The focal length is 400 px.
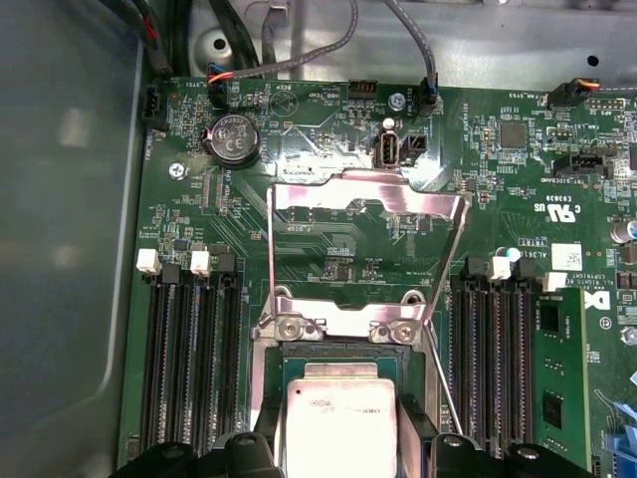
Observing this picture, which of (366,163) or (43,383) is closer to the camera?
(43,383)

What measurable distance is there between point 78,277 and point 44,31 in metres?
0.08

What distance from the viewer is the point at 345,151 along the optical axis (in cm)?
17.2

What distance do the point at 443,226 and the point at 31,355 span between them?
153 mm

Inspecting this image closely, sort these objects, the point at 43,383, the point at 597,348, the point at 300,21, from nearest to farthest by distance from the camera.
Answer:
the point at 43,383, the point at 597,348, the point at 300,21

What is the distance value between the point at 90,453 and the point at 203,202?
0.342 feet

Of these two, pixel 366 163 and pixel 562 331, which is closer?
pixel 562 331

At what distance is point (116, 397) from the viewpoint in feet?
0.51

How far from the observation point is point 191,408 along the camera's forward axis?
15.7 centimetres

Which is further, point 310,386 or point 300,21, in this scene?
point 300,21

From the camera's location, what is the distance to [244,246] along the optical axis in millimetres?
167

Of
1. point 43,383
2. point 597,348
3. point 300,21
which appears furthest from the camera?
point 300,21

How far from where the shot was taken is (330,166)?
171 millimetres

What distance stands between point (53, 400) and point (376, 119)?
0.525 feet

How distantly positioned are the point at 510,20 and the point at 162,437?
250 mm

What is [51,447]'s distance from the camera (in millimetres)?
122

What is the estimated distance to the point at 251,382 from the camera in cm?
15.9

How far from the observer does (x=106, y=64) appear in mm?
144

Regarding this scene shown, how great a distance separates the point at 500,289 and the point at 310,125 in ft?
0.34

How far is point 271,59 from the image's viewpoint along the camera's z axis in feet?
0.64

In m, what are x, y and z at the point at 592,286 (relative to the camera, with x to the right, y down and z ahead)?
(0.117, 0.018, 0.167)

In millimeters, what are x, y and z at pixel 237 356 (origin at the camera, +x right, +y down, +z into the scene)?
(-33, 46, 160)

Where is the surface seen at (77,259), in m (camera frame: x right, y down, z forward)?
(-0.082, 0.005, 0.132)
